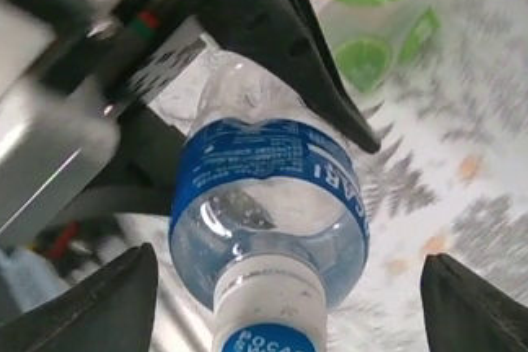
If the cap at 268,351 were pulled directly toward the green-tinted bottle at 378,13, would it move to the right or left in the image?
right
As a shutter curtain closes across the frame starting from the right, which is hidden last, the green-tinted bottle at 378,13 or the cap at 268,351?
the cap
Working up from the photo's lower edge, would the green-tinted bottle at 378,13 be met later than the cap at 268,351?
yes
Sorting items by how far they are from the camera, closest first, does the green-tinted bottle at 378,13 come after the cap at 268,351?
yes
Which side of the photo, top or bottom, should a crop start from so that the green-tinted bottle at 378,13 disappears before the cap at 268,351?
top
